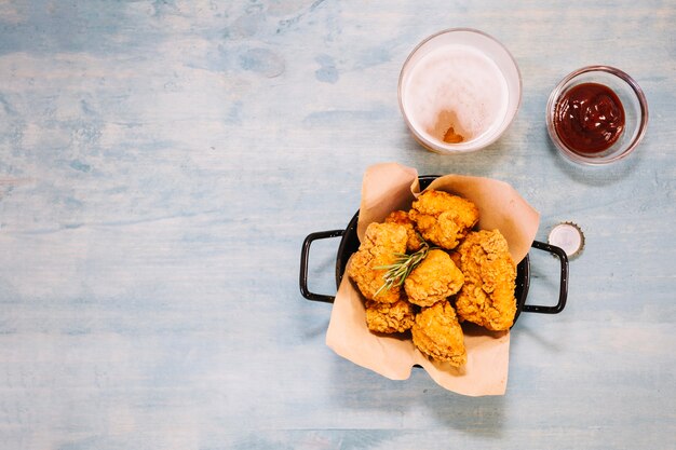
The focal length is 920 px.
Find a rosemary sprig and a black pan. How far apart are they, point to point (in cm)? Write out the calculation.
Rosemary sprig: at (401, 268), depth ≈ 73.1 cm
Black pan: at (354, 244), depth ≈ 79.1 cm
Gap across the image ≈ 4.0 cm
Depth gap = 79.1 - 73.1 = 6.0 cm
Distance = √(gap across the image² + depth gap²) = √(4.0² + 6.0²) = 7.2 cm
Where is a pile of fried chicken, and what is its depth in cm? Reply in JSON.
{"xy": [438, 276], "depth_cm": 72.4}
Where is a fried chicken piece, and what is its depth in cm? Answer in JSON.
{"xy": [487, 281], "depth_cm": 73.4}
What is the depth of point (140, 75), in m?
0.86
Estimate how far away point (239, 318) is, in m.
0.85
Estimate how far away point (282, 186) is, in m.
0.85
